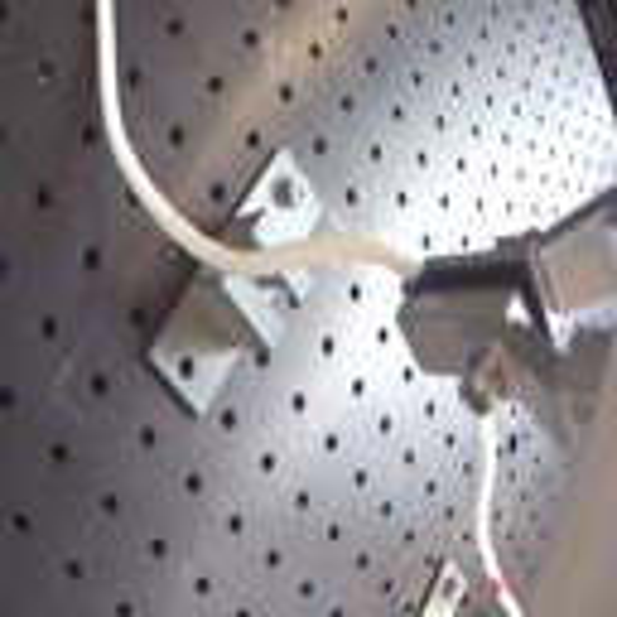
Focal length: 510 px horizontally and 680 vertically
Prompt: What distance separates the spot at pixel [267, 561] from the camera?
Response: 8.8in

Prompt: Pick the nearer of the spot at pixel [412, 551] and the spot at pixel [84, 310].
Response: the spot at pixel [84, 310]

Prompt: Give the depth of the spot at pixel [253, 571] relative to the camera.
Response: 8.5in

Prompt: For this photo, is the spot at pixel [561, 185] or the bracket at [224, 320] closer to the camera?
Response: the bracket at [224, 320]

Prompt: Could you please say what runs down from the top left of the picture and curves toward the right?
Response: It is a thick, off-white cable.

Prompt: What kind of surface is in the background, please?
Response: A grey metal board with rows of holes.

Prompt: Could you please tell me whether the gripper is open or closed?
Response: I can't tell from this photo, as no gripper jaws can be clearly made out.

